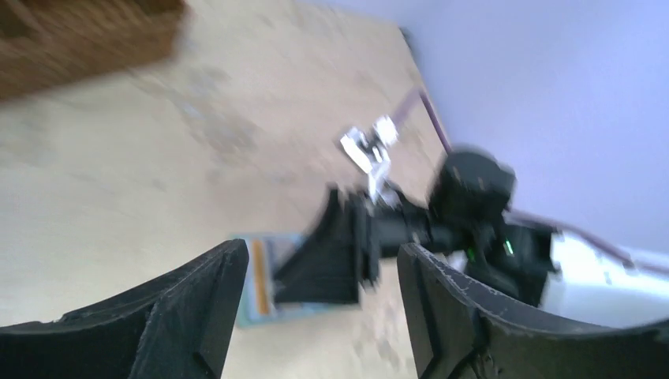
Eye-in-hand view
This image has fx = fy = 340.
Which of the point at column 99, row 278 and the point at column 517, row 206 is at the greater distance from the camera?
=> Probably the point at column 517, row 206.
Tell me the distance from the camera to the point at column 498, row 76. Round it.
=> Roughly 74 centimetres.
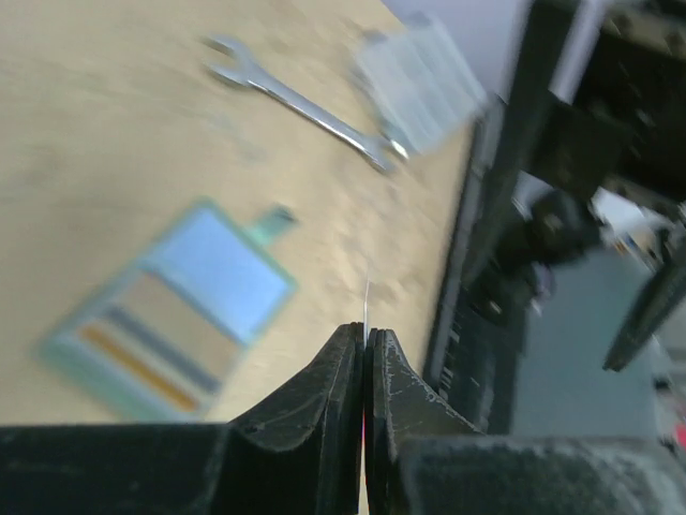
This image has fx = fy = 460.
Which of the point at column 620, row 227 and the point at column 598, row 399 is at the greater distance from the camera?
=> Probably the point at column 598, row 399.
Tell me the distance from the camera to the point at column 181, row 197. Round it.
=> Roughly 37 centimetres.
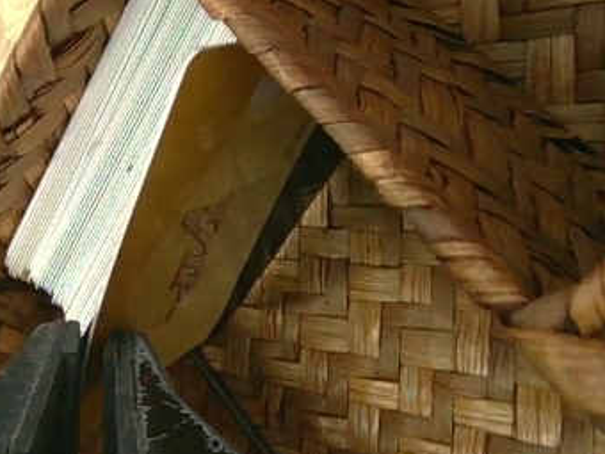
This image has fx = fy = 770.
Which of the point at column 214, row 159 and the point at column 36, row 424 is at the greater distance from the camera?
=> Probably the point at column 214, row 159.
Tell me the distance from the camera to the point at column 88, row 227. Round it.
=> Roughly 16 centimetres.
